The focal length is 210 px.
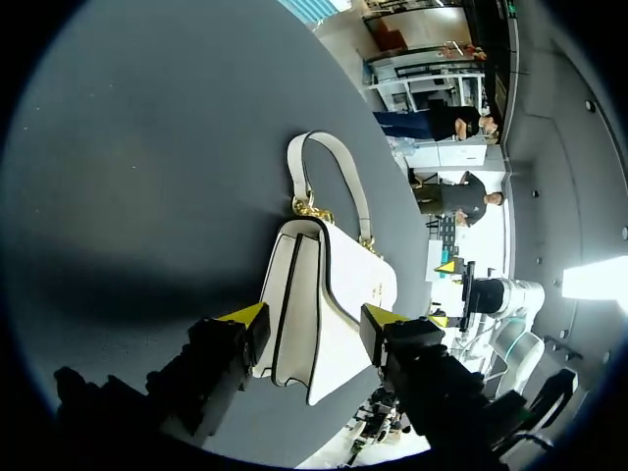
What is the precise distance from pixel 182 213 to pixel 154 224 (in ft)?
0.062

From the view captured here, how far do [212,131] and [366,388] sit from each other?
0.582m

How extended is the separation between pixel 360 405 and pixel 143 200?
0.607m

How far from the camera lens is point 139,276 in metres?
0.082

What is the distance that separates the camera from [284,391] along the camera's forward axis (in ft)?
0.574

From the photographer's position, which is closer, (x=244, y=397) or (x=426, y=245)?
(x=244, y=397)

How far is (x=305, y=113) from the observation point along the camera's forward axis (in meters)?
0.193

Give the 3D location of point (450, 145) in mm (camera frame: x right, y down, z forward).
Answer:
(2907, -1859, 3425)

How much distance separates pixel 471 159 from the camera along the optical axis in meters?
3.640

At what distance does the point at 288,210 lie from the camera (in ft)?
0.592

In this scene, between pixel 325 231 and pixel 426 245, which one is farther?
pixel 426 245

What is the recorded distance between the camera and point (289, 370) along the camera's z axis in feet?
0.409

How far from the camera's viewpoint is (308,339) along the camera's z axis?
12.7 cm

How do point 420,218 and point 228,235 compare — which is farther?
point 420,218

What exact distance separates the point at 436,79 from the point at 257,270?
368.1cm

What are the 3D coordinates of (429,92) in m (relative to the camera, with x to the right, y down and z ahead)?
(1.916, -2.335, 2.465)

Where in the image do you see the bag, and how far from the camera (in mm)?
(329, 284), 131 mm

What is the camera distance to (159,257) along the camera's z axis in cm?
9.3
